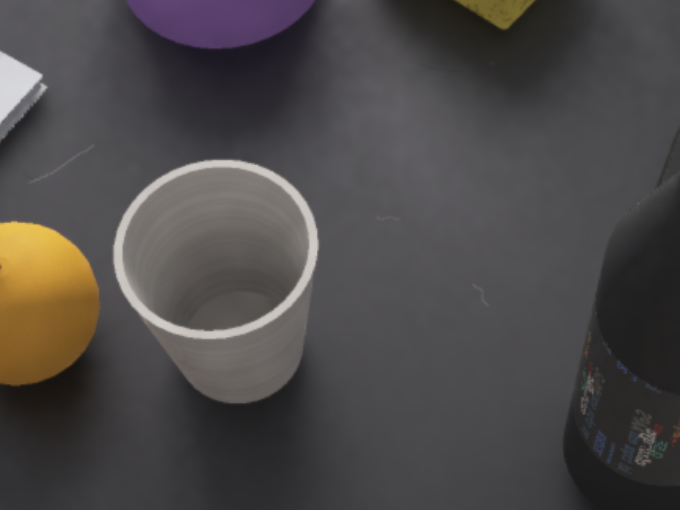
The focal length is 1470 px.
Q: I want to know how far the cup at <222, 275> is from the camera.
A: 57.6 centimeters
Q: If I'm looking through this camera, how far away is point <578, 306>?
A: 58.0 centimeters
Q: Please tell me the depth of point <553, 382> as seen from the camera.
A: 56.4 centimeters
